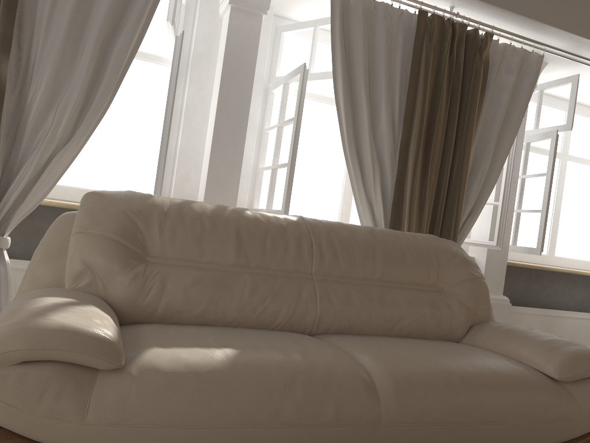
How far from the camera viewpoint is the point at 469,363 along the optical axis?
1725mm

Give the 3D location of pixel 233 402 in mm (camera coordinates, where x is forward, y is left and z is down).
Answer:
(1306, 157, 463)

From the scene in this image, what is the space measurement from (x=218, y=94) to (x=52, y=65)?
94cm

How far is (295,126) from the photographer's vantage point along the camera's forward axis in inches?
117

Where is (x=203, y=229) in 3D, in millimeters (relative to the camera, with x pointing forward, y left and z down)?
(1919, 343, 29)

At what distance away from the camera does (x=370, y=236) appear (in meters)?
2.24

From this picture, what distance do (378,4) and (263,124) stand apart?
1.12 metres

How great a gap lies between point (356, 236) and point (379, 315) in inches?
14.3

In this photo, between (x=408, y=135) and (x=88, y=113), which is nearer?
(x=88, y=113)

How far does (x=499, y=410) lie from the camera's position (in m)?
1.61

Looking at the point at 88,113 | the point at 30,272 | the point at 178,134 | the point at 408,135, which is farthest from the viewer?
the point at 178,134

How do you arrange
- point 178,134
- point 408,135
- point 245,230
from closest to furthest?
point 245,230 < point 408,135 < point 178,134

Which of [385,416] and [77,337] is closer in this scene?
[77,337]

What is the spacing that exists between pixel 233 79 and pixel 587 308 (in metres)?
3.80

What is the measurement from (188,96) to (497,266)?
252 cm

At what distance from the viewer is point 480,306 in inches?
89.2

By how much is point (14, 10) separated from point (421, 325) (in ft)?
7.30

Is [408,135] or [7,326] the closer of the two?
[7,326]

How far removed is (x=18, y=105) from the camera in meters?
2.39

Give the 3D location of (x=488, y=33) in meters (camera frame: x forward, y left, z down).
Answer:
(3.15, -1.20, -1.16)

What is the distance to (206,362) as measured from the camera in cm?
136

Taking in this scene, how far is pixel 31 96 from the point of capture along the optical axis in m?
2.37

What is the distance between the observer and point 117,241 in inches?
68.9
